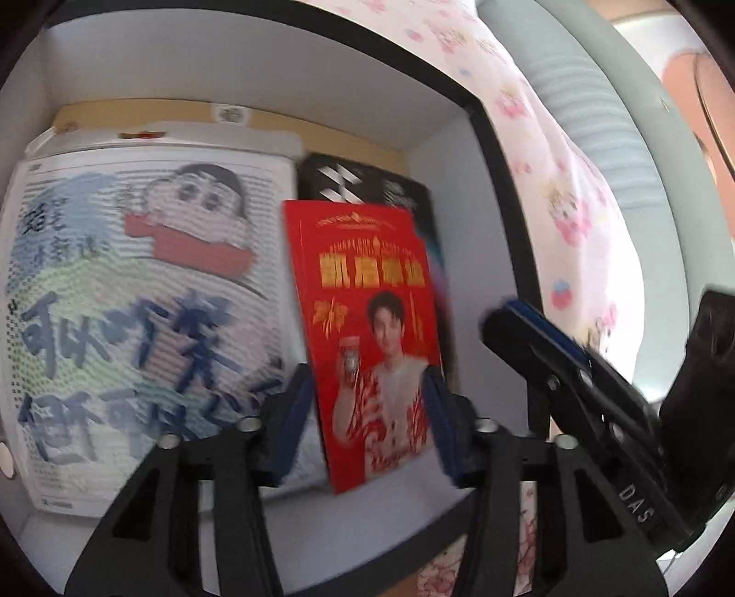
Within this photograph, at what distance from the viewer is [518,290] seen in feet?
0.597

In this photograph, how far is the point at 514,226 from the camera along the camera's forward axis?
7.19 inches

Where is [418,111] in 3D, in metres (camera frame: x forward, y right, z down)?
(0.187, 0.043, -0.149)

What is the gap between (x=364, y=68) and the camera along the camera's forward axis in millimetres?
137

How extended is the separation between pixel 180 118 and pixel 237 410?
0.171 meters

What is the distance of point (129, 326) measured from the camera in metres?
0.093

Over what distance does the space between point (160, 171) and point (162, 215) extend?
0.084ft

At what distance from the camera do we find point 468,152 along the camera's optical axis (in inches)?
8.05

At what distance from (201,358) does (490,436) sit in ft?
0.391

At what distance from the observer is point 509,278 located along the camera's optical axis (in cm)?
18.9

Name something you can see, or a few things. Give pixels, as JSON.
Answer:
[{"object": "red printed card", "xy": [372, 340]}, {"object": "cartoon bead sheet", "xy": [138, 285]}]

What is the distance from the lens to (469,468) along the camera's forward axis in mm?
66

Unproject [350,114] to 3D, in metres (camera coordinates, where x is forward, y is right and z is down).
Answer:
(0.184, -0.011, -0.142)

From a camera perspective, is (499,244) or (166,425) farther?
(499,244)

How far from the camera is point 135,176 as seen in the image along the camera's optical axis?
0.322 ft

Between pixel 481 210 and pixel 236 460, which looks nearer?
pixel 236 460

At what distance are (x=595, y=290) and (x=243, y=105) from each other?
440 mm

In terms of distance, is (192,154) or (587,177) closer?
(192,154)
